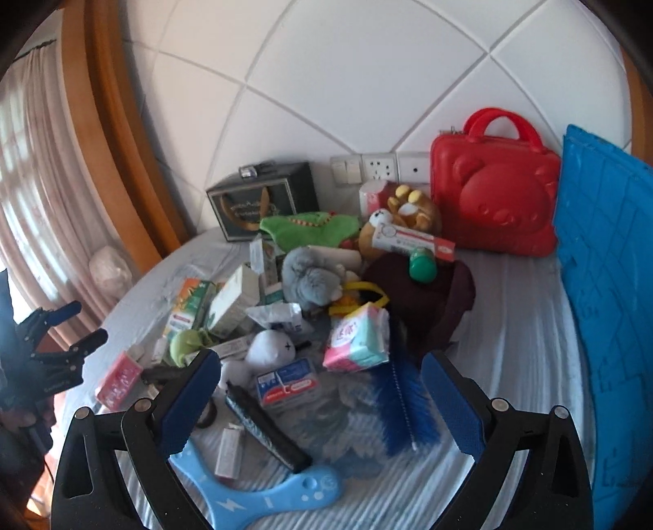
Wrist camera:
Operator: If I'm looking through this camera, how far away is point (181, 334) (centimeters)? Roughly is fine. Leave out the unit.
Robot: 37
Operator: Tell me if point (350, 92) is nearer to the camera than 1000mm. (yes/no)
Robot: yes
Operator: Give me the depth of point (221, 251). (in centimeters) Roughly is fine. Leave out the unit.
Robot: 70
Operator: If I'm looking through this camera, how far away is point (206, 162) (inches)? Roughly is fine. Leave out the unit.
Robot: 27
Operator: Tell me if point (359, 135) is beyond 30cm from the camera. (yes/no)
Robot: yes
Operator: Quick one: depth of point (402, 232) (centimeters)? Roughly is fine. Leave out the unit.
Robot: 39
